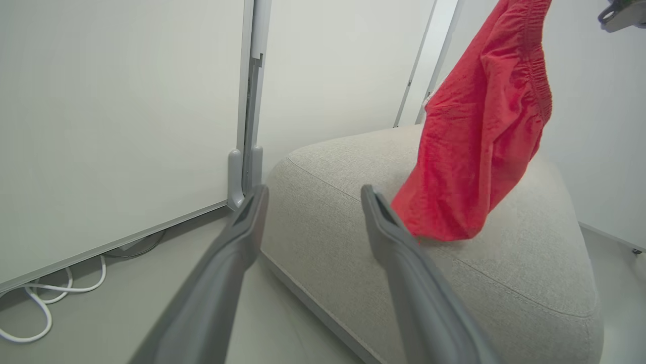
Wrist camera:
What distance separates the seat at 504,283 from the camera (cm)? Depth: 27.9 cm.
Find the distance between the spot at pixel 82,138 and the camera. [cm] Depth: 42.0 cm.
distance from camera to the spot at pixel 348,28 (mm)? Its depth is about 836 mm.
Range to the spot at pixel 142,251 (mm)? Maybe 615 mm.
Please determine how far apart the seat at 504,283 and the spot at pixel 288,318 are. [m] Somewhere around 0.431 m.
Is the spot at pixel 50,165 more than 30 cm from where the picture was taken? yes
